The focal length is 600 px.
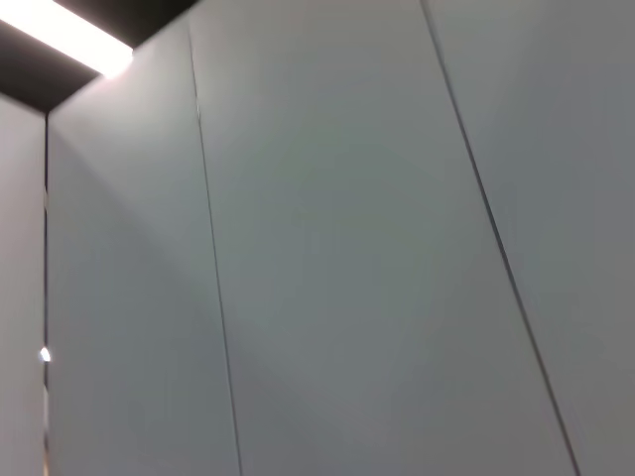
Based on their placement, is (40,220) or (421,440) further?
(40,220)

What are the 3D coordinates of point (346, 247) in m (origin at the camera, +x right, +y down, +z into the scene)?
(0.028, 0.010, 0.740)

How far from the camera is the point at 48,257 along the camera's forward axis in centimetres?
113.2

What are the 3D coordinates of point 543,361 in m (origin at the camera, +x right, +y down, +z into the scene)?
(0.208, 0.116, 0.576)

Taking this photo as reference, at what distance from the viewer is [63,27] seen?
213.7cm

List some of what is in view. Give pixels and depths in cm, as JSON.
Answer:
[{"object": "bright ceiling light", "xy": [74, 41], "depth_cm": 219.8}]

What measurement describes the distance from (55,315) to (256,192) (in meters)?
0.480

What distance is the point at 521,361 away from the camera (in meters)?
0.588

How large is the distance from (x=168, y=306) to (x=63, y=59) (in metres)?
2.121

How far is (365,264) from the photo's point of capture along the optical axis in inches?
28.23

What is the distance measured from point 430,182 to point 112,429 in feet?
1.970

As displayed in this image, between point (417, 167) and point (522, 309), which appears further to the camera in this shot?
point (417, 167)

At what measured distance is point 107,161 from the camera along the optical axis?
43.26 inches

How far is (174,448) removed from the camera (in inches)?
32.46

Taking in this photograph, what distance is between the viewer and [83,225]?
3.577 feet

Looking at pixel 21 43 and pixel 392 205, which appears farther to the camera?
pixel 21 43

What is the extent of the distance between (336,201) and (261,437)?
12.13 inches

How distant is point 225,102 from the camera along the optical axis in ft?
3.089
